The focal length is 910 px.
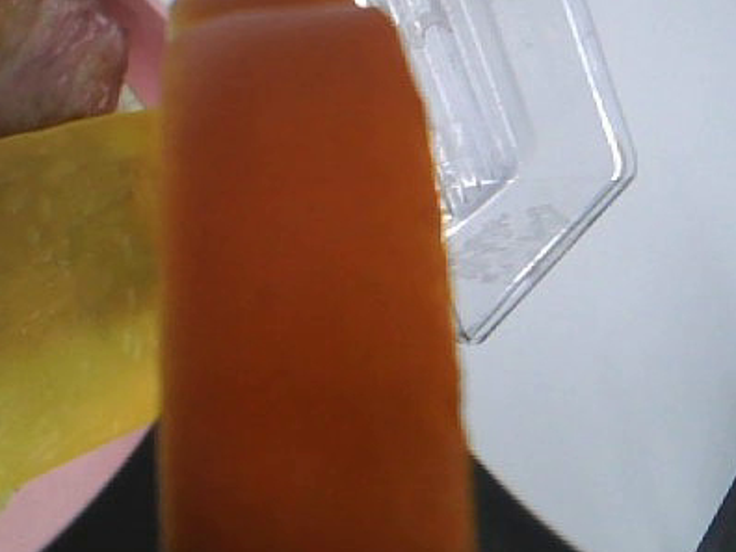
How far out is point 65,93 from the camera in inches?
8.67

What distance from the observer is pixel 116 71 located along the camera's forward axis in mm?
233

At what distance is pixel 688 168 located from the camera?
21.09 inches

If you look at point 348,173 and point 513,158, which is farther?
point 513,158

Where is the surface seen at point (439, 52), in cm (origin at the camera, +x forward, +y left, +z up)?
(37.4, -3.0, 9.2)

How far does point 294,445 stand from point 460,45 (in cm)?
34.7

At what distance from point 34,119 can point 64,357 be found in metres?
0.058

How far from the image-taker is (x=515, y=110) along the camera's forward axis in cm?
41.3

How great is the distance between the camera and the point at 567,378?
0.449 metres

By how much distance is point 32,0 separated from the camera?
21.5 centimetres

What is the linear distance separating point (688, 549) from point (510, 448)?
0.594ft

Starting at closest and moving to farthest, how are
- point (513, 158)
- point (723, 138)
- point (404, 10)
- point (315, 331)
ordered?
point (315, 331) < point (404, 10) < point (513, 158) < point (723, 138)

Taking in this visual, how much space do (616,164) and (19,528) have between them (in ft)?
0.859

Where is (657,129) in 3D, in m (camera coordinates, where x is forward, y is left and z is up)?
(0.509, -0.156, 0.080)

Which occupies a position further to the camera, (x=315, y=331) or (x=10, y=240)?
(x=10, y=240)

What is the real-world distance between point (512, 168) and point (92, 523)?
348mm

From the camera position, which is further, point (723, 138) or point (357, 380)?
point (723, 138)

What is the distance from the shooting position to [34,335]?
213mm

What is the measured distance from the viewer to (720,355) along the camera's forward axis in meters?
0.566

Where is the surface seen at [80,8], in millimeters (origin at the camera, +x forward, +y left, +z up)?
(225, 73, 68)

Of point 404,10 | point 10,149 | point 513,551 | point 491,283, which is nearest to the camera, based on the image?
point 513,551

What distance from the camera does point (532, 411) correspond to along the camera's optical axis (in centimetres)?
42.8

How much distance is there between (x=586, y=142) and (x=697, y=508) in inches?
10.00
